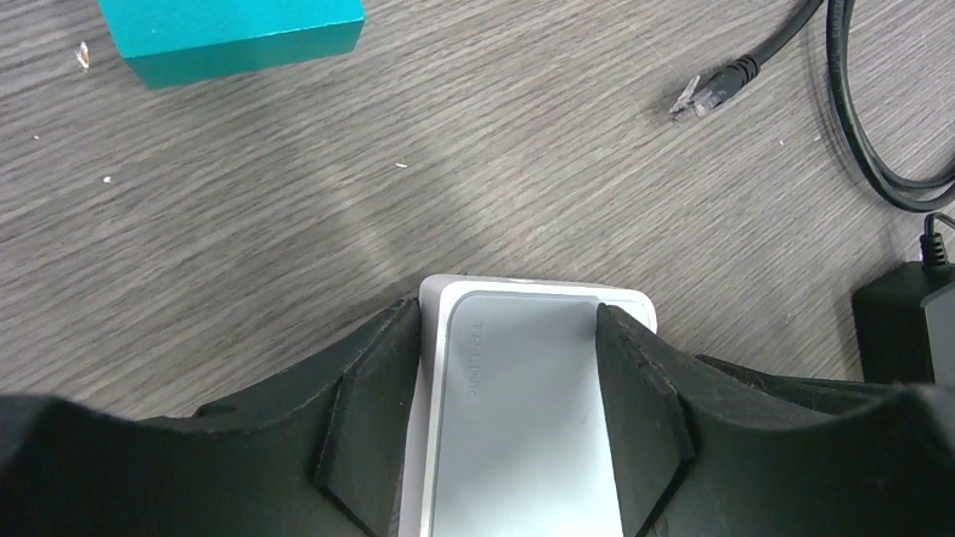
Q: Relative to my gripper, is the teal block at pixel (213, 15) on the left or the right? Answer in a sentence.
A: For alignment with the teal block at pixel (213, 15), the direction of travel is left.
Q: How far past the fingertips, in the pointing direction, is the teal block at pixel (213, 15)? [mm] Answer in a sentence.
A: To be level with the teal block at pixel (213, 15), the gripper must still advance 24 mm.
